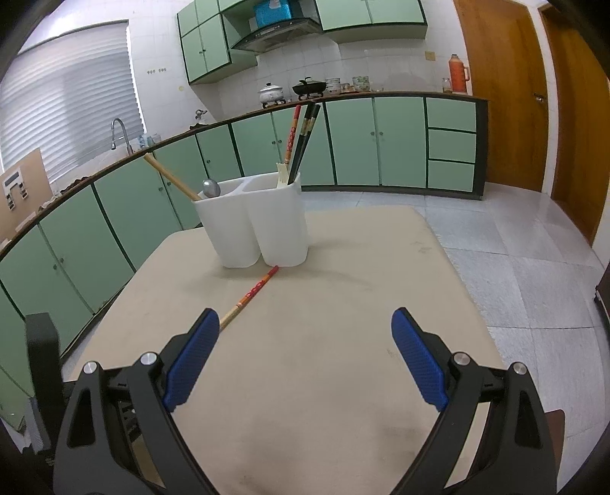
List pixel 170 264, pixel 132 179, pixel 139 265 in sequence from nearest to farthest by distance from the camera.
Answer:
pixel 170 264 → pixel 132 179 → pixel 139 265

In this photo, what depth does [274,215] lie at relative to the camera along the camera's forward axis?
0.948ft

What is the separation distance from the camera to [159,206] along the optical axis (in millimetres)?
1356

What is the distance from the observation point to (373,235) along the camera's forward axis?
0.366m

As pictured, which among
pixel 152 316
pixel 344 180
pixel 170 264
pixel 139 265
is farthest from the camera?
pixel 344 180

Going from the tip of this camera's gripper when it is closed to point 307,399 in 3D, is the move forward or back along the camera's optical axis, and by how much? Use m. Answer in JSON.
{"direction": "forward", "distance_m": 0.045}

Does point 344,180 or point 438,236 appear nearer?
point 438,236

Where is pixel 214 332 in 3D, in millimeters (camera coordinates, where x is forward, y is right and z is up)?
(106, -46, -42)

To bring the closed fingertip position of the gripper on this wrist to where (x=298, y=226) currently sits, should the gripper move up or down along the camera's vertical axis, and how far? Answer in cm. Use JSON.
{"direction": "up", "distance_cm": 6.7}

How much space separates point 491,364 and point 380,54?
2.267 metres

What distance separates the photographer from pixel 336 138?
1.610 metres

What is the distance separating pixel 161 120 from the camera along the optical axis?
5.499ft

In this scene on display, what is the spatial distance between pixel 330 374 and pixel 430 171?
1.682 metres

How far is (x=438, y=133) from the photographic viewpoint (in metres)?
1.268

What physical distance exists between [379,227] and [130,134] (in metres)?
2.190

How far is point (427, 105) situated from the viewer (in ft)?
3.882

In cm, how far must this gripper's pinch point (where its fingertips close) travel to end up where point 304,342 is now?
11.5

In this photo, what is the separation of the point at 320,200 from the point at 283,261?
1.505m

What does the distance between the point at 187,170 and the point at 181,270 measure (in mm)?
1495

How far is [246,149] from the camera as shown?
6.460 ft

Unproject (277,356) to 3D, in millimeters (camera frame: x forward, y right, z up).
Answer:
(217, -29, -108)

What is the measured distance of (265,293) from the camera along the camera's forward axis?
298mm

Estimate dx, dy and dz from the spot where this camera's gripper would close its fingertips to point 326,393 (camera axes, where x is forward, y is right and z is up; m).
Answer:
(0.048, 0.016, -0.090)

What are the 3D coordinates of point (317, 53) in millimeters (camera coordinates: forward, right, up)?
(1613, 100, 1842)

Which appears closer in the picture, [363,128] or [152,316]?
[152,316]

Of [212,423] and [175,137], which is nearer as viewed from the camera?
[212,423]

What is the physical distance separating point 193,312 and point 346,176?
169.4cm
